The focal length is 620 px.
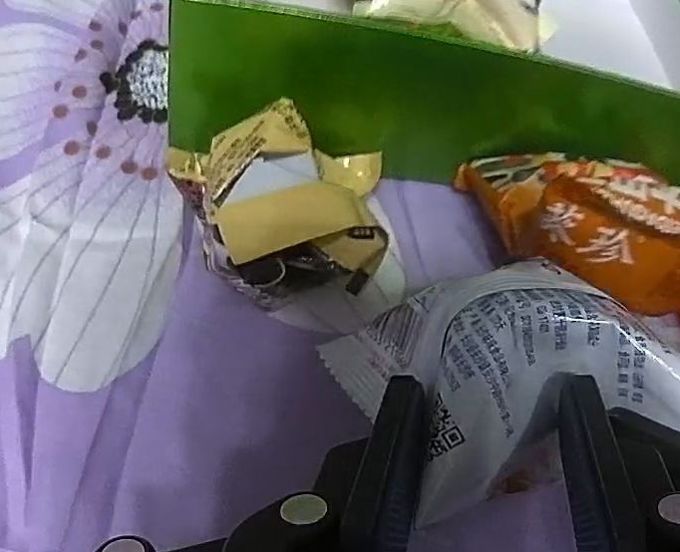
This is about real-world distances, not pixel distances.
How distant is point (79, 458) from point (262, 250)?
80mm

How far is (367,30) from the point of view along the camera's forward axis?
0.17m

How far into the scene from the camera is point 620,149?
21.6cm

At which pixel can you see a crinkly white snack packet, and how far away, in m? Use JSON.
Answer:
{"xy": [551, 362], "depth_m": 0.113}

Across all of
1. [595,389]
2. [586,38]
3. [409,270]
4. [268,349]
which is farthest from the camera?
[586,38]

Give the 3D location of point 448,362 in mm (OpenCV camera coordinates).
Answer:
(21, 17, 117)

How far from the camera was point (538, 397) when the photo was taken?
0.369 ft

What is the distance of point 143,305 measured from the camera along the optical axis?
187 millimetres

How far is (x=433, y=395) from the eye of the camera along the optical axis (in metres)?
0.12

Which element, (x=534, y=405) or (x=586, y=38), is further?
(x=586, y=38)

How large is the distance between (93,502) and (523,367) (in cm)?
12.0

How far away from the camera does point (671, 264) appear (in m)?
0.16

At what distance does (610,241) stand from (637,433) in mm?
66

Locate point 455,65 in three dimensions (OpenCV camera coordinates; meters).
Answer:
(0.034, -0.066, 0.182)

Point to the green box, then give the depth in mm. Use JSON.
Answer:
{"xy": [462, 113], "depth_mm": 202}

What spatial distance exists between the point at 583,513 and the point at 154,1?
265mm

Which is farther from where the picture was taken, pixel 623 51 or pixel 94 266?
pixel 623 51

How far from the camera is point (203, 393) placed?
0.18 m

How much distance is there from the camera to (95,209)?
200 millimetres
